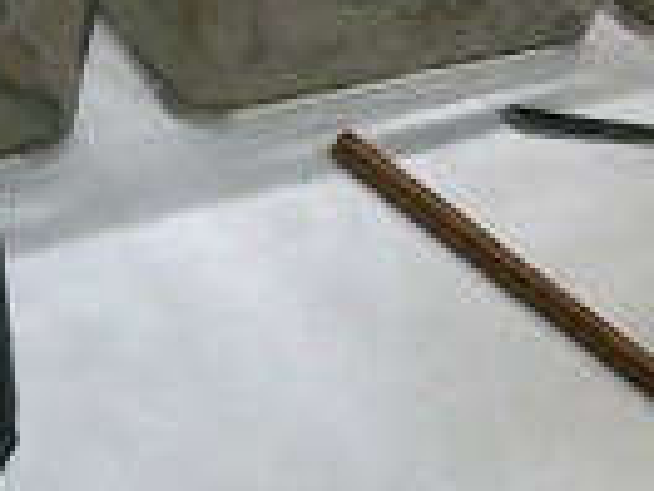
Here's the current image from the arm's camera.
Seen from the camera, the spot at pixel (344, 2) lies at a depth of 9.7 in.
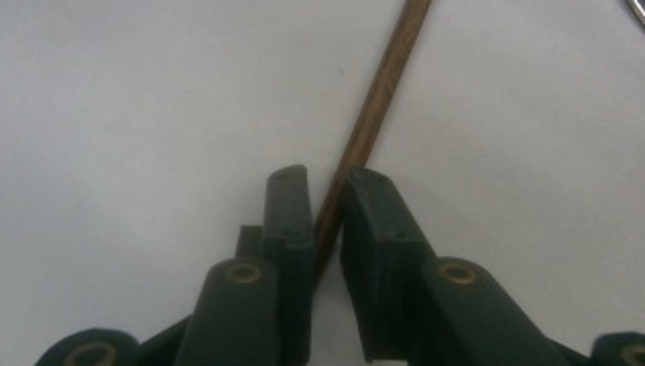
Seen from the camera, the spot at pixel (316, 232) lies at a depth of 4.1 in.
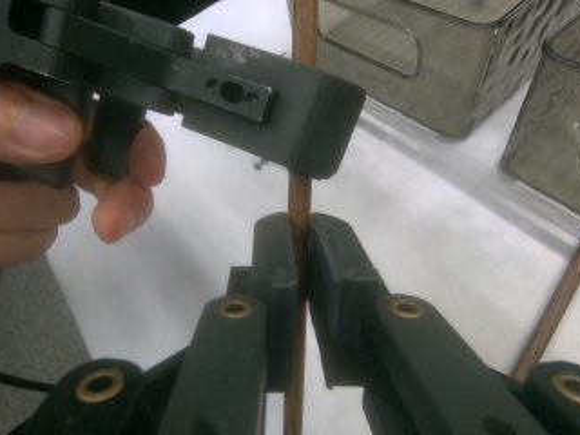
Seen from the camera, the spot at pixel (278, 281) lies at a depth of 2.9 in.
